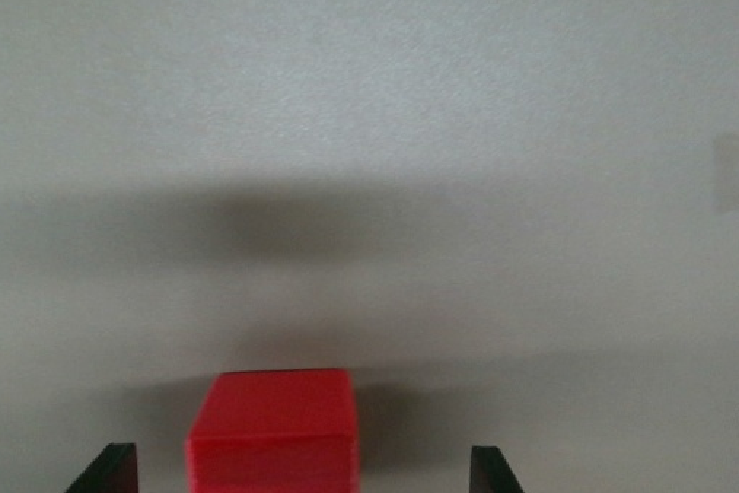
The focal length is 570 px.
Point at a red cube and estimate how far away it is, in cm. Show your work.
Pixel: (273, 439)
Edges: (189, 479), (358, 472)
Apparent size = √((358 - 189)² + (479 - 472)²) = 169 px
Actual size ≈ 4.9 cm
Depth = focal length × actual size / apparent size = 570 × 4.9 / 169 = 16.5 cm
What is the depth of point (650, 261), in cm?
20.9
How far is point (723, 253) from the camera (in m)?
0.210
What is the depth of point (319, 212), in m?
0.201
